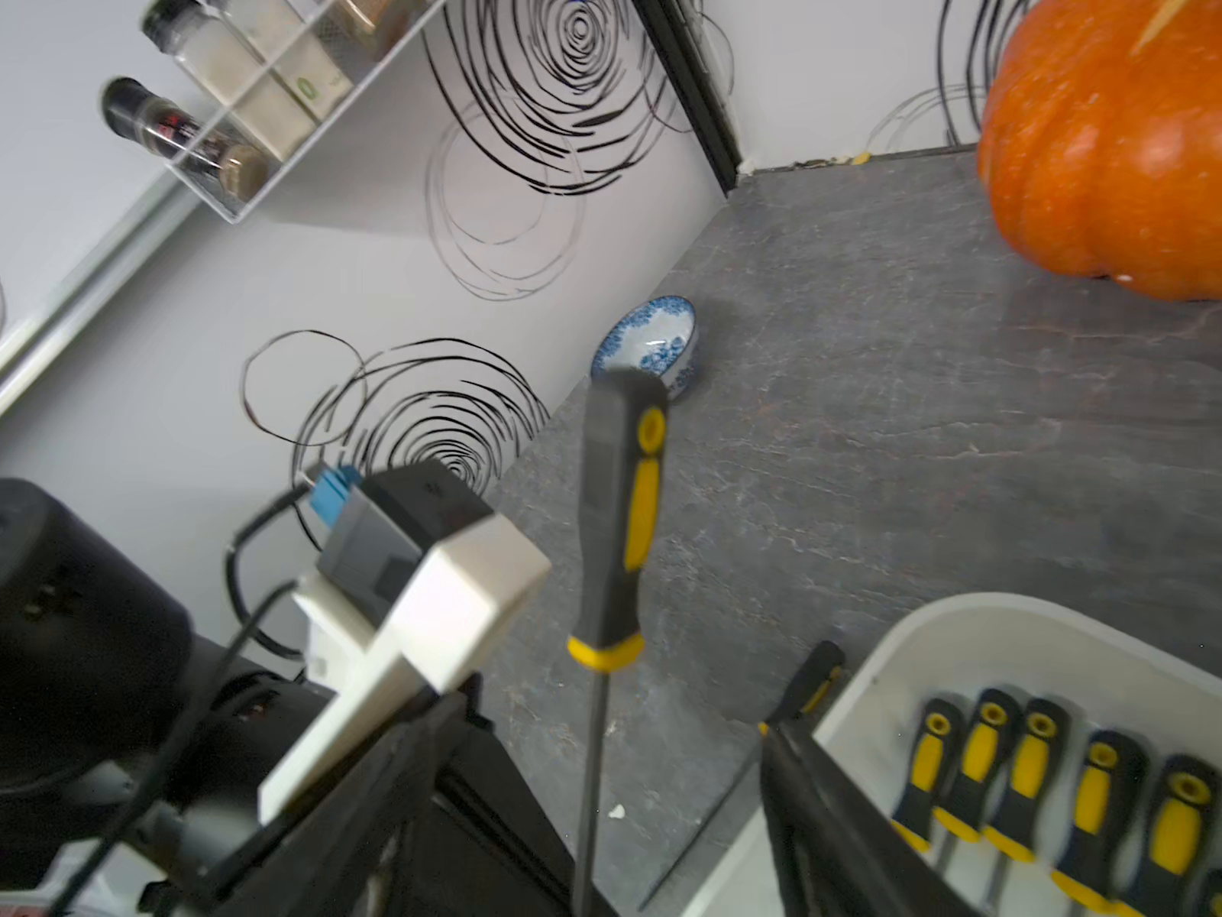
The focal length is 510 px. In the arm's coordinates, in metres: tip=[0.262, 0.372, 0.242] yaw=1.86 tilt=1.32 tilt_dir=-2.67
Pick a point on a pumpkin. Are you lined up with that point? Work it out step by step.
Pumpkin: pixel (1164, 143)
Spot straight below the gripper: (907, 909)
Gap right in the image ≈ 0.224 m
Gap up in the image ≈ 0.222 m
Image right, in the arm's axes = (cos(yaw), sin(yaw)) = (cos(1.86), sin(1.86)) = (-0.285, 0.958)
Image up, in the arm's axes = (-sin(yaw), cos(yaw)) = (-0.958, -0.285)
Move = gap right * image right + gap up * image up = 0.224 * (-0.285, 0.958) + 0.222 * (-0.958, -0.285) = (-0.277, 0.151) m
New position = tip + move = (0.262, 0.372) + (-0.277, 0.151) = (-0.015, 0.523) m
Distance to move = sqrt((-0.277)^2 + 0.151^2) = 0.315 m
Lined up (within 0.02 m)? 0.315 >= 0.02, so no
